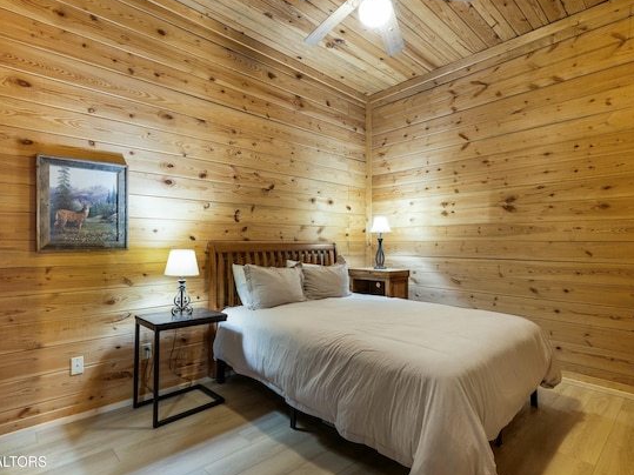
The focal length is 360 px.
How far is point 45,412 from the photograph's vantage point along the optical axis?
7.51 feet

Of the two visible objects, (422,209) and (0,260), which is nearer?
(0,260)

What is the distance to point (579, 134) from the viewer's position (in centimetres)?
298

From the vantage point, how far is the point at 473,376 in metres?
1.62

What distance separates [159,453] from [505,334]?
2.06 metres

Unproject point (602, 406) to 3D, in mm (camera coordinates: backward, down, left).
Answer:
(-2559, 1195, -2025)

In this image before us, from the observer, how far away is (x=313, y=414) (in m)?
2.04

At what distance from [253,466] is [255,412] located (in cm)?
59

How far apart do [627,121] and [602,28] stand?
804 mm

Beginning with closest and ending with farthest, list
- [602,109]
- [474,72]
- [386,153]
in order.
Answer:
[602,109] < [474,72] < [386,153]

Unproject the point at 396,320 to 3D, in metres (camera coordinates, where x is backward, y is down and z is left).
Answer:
(-2.36, 0.54, -0.52)

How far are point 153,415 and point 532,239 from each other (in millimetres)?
3317

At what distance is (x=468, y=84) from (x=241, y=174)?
249 centimetres

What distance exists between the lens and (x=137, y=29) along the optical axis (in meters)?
2.69

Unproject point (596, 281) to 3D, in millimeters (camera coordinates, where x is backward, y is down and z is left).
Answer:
(-2879, 352, -2241)

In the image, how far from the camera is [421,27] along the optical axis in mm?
3143

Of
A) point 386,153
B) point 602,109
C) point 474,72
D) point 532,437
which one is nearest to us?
point 532,437

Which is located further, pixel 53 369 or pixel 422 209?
pixel 422 209

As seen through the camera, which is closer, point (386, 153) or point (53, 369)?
point (53, 369)

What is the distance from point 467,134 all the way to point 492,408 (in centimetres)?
283

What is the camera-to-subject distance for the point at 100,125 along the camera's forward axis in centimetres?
251

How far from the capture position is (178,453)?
6.62 feet

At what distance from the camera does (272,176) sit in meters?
3.57
